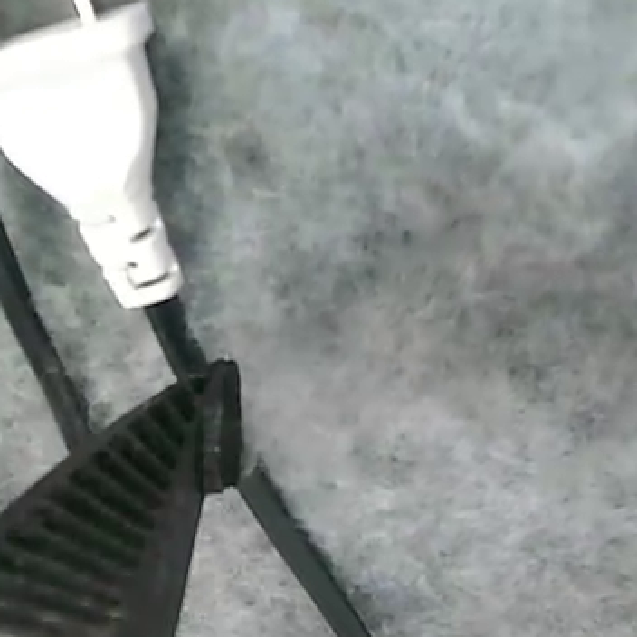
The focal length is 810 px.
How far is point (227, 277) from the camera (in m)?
0.12
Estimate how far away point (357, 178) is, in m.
0.11
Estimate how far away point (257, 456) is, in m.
0.13
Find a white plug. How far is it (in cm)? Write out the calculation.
Location: (66, 95)
Endpoints: (0, 147), (150, 24)
Span in the image = sqrt((150 - 0)^2 + (147 - 24)^2) = 194 px
True span ≈ 2.3 cm
Distance = focal length * true span / span in the image = 810 * 2.3 / 194 = 9.6 cm
